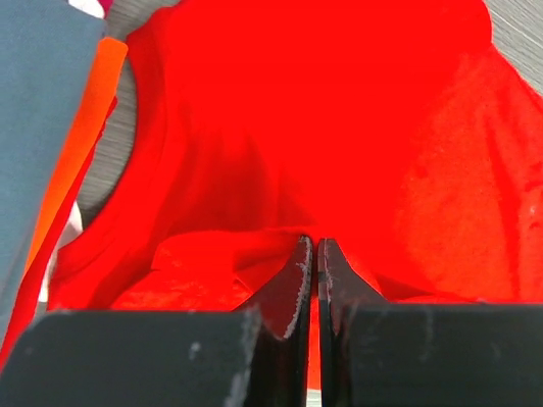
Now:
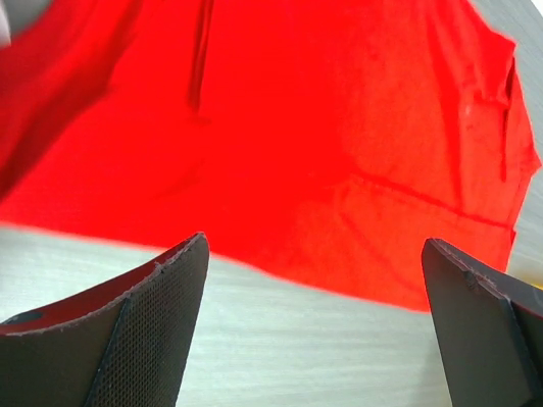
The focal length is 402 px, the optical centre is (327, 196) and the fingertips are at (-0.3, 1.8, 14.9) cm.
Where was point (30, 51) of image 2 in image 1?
[100, 231]
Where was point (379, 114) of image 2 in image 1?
[425, 229]
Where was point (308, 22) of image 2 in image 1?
[352, 155]
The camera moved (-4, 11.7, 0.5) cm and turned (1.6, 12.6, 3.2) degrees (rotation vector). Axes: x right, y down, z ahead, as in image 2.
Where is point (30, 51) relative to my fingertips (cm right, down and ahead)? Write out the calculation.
In image 1: (100, 231)
Lens distortion: small
Corrected for the turn = (100, 231) rotated by (-1.6, -12.6, -3.2) degrees = (-33, 267)
Disparity in y = 267 - 51 = 216 px
Pixels from centre = 267 - 196 = 71 px
Depth = (focal length · move down - pixels from centre · move ahead) / disparity = (402 · 11.7 - 71 · 0.5) / 216 = (4703.4 - 35.5) / 216 = 4667.9 / 216 = 21.6 cm
Right of the camera ≈ -16.2 cm
Down from the camera ≈ -7.9 cm
From the fingertips = (right, down, depth) - fingertips = (-16.2, -7.9, 21.6) - (-0.3, 1.8, 14.9) = (-15.9, -9.7, 6.7) cm
Between the fingers? no
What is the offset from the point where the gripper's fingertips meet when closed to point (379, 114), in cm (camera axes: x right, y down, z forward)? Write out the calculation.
In image 1: (425, 229)
Lens distortion: small
Corrected for the turn = (425, 229) rotated by (-1.6, -12.6, -3.2) degrees = (337, 236)
Disparity in y = 236 - 114 = 122 px
Pixels from centre = 236 - 196 = 40 px
Depth = (focal length · move down - pixels from centre · move ahead) / disparity = (402 · 11.7 - 40 · 0.5) / 122 = (4703.4 - 20) / 122 = 4683.4 / 122 = 38.4 cm
Right of the camera = (x - centre x) · depth / focal length = (379 - 327) · 38.4 / 402 = 5.0 cm
Down from the camera = (y - centre y) · depth / focal length = (114 - 196) · 38.4 / 402 = -7.8 cm
From the fingertips = (right, down, depth) - fingertips = (5.0, -7.8, 38.4) - (-0.3, 1.8, 14.9) = (5.3, -9.6, 23.5) cm
Between the fingers? no
